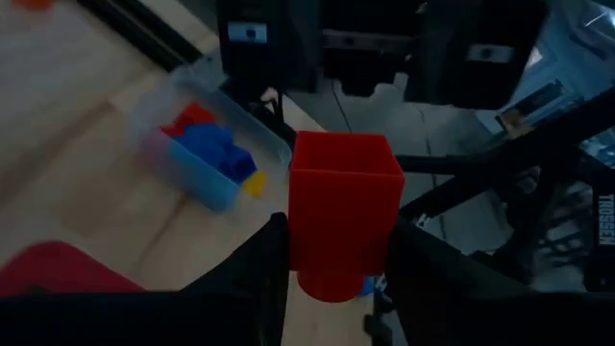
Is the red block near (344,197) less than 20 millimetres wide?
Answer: no
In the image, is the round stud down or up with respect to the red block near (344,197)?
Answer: down
